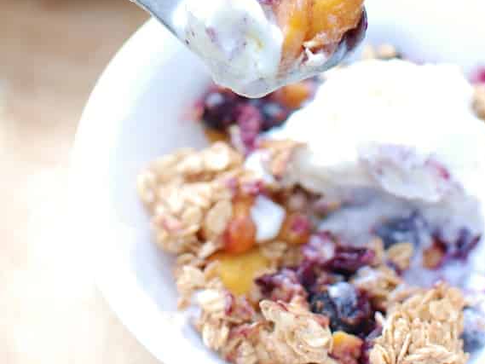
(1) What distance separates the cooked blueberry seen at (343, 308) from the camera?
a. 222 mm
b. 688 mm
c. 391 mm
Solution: c. 391 mm
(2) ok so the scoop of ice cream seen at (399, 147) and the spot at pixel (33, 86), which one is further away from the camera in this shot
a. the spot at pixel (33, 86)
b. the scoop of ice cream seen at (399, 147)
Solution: a. the spot at pixel (33, 86)
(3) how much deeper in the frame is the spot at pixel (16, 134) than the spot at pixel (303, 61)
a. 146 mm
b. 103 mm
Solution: b. 103 mm
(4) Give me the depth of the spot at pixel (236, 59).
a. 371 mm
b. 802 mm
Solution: a. 371 mm
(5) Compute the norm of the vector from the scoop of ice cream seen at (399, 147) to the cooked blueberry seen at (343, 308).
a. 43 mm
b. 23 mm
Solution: a. 43 mm
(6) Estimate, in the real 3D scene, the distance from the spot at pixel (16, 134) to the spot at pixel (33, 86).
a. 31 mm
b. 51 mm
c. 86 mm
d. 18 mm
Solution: d. 18 mm
